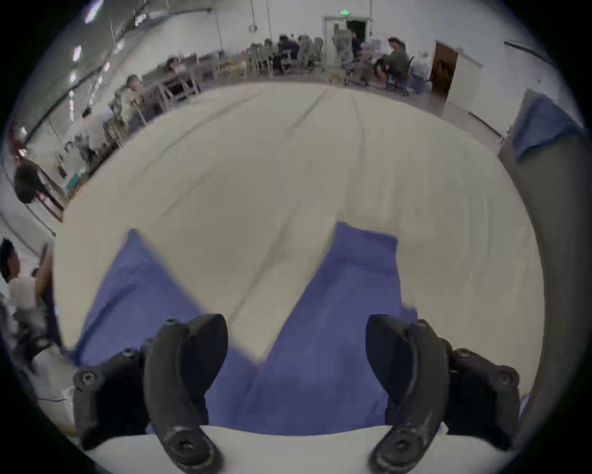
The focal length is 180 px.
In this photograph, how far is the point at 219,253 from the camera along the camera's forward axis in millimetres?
213

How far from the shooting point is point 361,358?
5.59 inches

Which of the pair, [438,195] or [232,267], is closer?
[232,267]

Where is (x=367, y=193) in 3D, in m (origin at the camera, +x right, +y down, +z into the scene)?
(0.110, -0.068, 0.250)

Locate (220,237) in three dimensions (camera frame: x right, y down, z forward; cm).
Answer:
(-10.3, 0.1, 22.5)

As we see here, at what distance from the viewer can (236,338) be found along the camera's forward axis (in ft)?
0.523

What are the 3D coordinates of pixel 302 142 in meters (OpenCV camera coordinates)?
(0.013, -0.197, 0.331)

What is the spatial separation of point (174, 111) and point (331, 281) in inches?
46.24

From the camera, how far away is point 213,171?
11.93 inches

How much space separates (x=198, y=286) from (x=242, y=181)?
0.590 ft

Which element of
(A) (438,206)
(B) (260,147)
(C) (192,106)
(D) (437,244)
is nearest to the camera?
(D) (437,244)

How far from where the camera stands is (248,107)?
1.605 ft

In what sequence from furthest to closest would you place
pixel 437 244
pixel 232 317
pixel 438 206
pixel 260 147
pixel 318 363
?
pixel 260 147 > pixel 438 206 > pixel 437 244 > pixel 232 317 > pixel 318 363

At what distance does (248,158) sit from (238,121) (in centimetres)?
22.4

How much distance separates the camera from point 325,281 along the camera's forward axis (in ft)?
0.614

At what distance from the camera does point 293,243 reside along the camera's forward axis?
21.4 centimetres

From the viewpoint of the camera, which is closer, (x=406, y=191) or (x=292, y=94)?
(x=406, y=191)

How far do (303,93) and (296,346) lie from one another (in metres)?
0.773

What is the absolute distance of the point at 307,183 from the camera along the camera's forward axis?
10.47 inches

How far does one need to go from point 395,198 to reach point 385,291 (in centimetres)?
15.0

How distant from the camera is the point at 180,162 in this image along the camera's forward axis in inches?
13.40

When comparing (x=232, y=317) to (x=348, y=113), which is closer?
(x=232, y=317)

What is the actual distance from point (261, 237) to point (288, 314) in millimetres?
101
